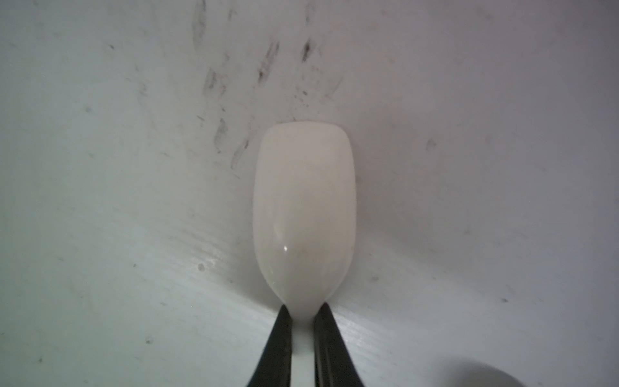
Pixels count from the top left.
What is the distance between the camera and the surface at x=177, y=127? -> The surface at x=177, y=127 sits 2.9 inches from the camera.
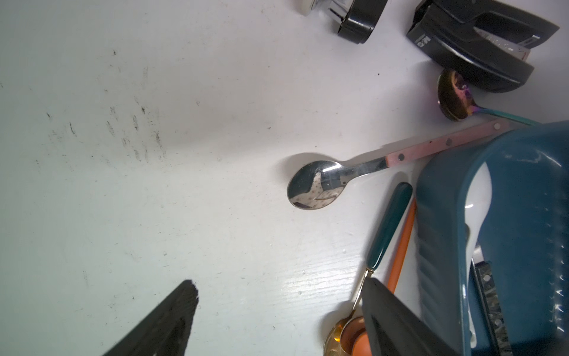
What is the distance between the camera and the surface at x=415, y=53? -> The surface at x=415, y=53 sits 7.2 inches from the camera.
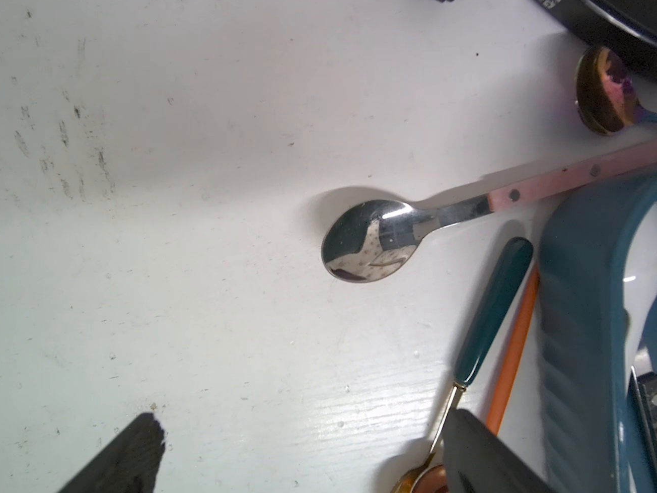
What is the distance between the camera and the surface at x=81, y=55? -> The surface at x=81, y=55 sits 7.0 inches from the camera.
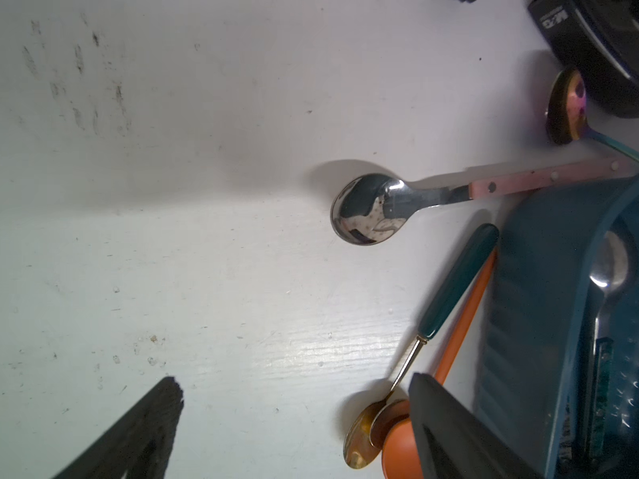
What is the distance between the camera and the surface at x=38, y=178? -> The surface at x=38, y=178 sits 5.6 inches from the camera.
